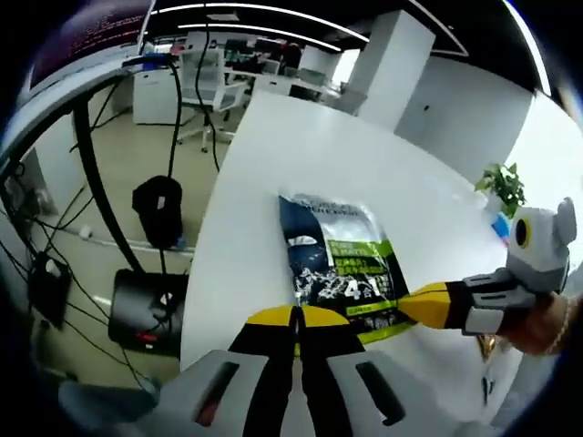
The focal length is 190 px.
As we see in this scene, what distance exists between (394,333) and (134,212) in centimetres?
143.6

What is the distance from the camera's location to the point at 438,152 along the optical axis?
2289 millimetres

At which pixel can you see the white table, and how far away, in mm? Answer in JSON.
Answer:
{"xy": [301, 146], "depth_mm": 325}

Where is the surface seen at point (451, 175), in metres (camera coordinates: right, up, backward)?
(0.929, 0.259, -0.851)

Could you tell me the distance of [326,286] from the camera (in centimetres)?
13.8

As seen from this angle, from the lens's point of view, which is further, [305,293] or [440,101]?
[440,101]

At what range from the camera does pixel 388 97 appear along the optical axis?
2147 mm

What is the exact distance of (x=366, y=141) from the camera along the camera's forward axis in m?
0.519

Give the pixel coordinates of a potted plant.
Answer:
(499,187)

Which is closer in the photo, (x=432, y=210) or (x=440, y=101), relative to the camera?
(x=432, y=210)

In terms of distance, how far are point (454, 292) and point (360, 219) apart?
0.425 feet

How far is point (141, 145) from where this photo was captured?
1.452m

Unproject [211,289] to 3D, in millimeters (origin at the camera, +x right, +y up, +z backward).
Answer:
(-57, -48, -117)

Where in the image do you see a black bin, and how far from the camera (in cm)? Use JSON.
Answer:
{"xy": [157, 205], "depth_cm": 81.7}

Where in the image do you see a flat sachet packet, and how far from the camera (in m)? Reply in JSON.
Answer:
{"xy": [342, 264], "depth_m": 0.156}

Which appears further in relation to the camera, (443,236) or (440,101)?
(440,101)

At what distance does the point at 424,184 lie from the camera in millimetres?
430

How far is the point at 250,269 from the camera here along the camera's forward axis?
13.7 centimetres

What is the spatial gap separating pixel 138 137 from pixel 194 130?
0.764m

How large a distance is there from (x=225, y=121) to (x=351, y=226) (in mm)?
2488

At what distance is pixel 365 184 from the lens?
0.293 metres
